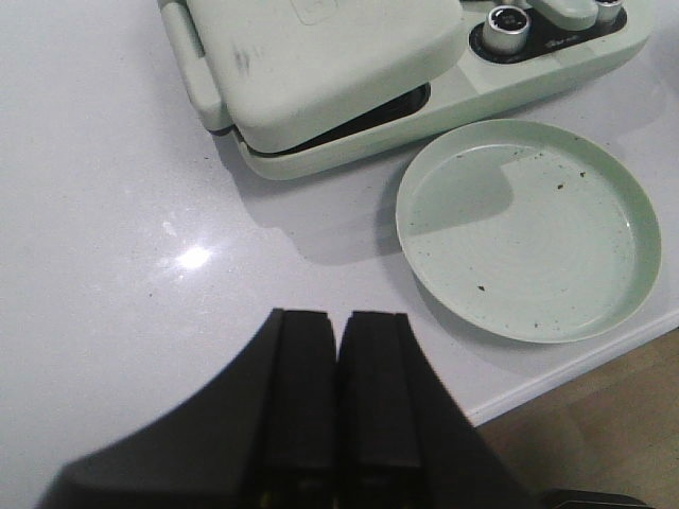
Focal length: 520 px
(1) What's the range from the camera to the surface at [631, 440]? Roughly is fine.
Solution: That's 1062 millimeters.
(2) the depth at the surface at [517, 350]? Roughly is fine.
Solution: The depth is 350 millimeters.
(3) Is the surface at [190, 352] farther from the camera than the surface at [91, 216], or is it the other way around?
Solution: The surface at [91, 216] is further away.
(4) please estimate depth for the surface at [132, 94]
Roughly is fine.
Solution: Close to 471 millimeters.
